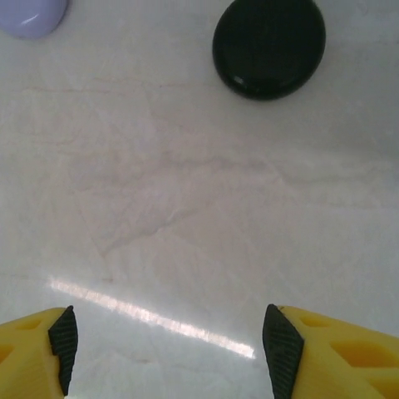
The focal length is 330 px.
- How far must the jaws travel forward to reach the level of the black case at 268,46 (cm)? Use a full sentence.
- To be level with the black case at 268,46, the gripper must still advance 9.1 cm.
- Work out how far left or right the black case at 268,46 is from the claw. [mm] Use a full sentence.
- Relative to the jaws, the side-to-side position of the black case at 268,46 is 44 mm right.
